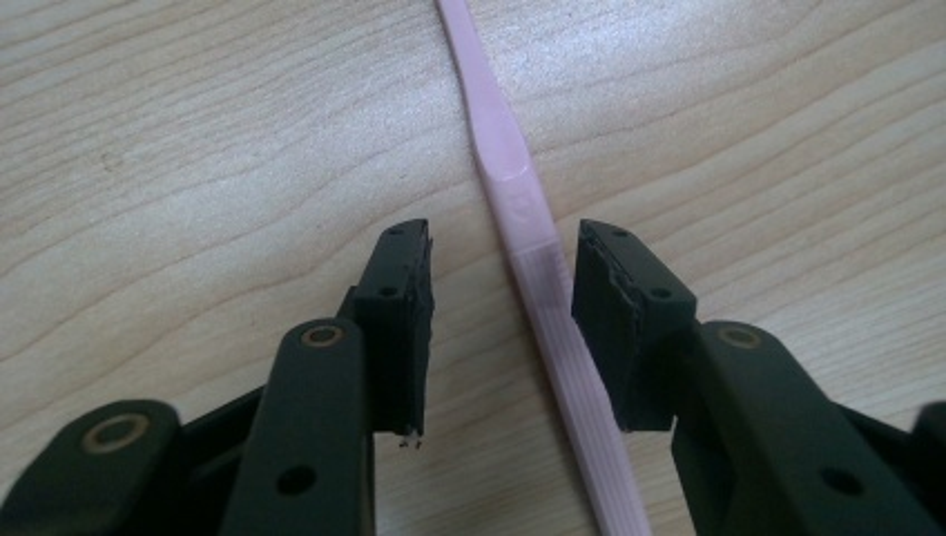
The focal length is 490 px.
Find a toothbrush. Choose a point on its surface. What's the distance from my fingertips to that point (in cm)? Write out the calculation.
Where the fingertips would meet: pixel (516, 276), depth ≈ 11.2 cm
Toothbrush: pixel (507, 170), depth ≈ 11.6 cm
Forward = object depth − fingertip depth = 11.6 − 11.2 = 0.4 cm
Right of the fingertips ≈ -0.2 cm
Down from the fingertips ≈ -2.5 cm
Total distance = √(forward² + right² + down²) = √(0.4² + (-0.2)² + (-2.5)²) = 2.5 cm
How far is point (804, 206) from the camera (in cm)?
12.6
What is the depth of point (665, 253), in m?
0.124
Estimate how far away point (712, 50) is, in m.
0.119
